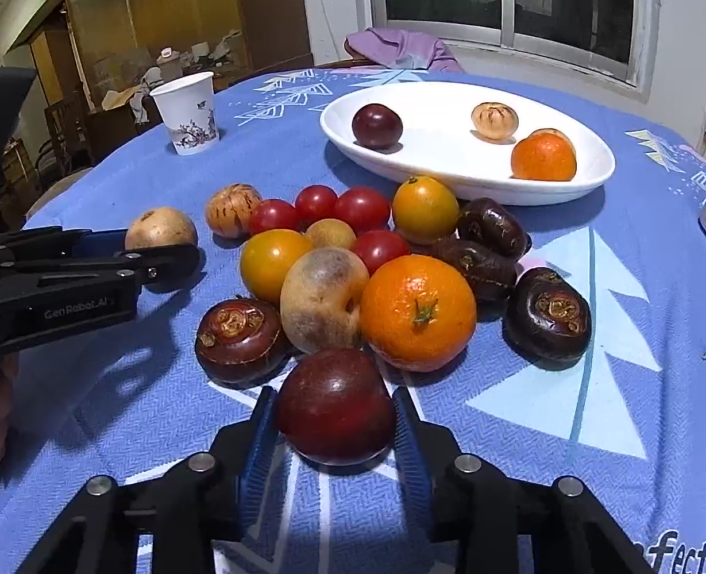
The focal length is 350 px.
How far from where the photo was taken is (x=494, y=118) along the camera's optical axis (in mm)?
270

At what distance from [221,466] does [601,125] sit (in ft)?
1.818

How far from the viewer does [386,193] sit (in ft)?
0.785

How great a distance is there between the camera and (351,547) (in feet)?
0.305

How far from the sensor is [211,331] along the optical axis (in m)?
0.140

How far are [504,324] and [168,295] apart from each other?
18.1cm

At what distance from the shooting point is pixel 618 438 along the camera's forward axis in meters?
0.108

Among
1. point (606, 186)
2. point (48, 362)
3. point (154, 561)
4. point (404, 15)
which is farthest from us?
point (404, 15)

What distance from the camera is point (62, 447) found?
11.4 centimetres

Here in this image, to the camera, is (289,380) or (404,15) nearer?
(289,380)

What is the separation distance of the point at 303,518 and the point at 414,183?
0.165m

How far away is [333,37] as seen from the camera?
121.4 cm

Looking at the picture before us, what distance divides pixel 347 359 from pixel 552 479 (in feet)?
0.296

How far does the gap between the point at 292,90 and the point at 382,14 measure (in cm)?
112.5

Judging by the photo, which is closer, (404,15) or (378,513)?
(378,513)

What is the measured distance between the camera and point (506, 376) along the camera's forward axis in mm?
137

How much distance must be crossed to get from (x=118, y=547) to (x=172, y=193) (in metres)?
0.288

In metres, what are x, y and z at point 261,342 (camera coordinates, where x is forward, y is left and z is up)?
(0.137, 0.036, -0.022)

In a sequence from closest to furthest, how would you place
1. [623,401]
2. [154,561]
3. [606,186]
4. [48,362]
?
[154,561] < [623,401] < [48,362] < [606,186]

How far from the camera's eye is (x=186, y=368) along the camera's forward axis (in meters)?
0.150

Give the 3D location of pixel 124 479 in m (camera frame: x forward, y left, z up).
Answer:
(0.107, 0.094, -0.078)

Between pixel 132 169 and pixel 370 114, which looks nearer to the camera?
pixel 370 114

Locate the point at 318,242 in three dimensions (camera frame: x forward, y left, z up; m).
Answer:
(0.177, 0.017, 0.022)
